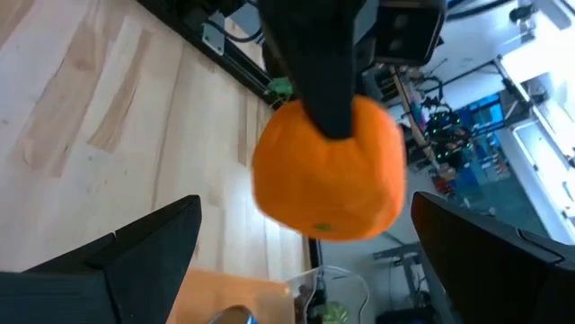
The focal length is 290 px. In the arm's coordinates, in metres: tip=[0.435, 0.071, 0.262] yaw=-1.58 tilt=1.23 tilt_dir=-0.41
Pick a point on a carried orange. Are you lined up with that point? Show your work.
Carried orange: at (328, 171)
Going straight down, the gripper lands at: (60, 313)
Offset right in the image ~ -0.002 m
Offset up in the image ~ 0.011 m
Image right, in the arm's axes = (cos(yaw), sin(yaw)) = (cos(-1.58), sin(-1.58)) = (-0.009, -1.000)
Image up, in the arm's axes = (-sin(yaw), cos(yaw)) = (1.000, -0.009)
Move = offset right * image right + offset up * image up = -0.002 * (-0.009, -1.000) + 0.011 * (1.000, -0.009) = (0.011, 0.002) m
Goal = tip + move = (0.435, 0.071) + (0.011, 0.002) = (0.446, 0.073) m
Length of the move = sqrt(0.011**2 + 0.002**2) = 0.011 m
Lined up (within 0.02 m)? 0.011 < 0.02, so yes
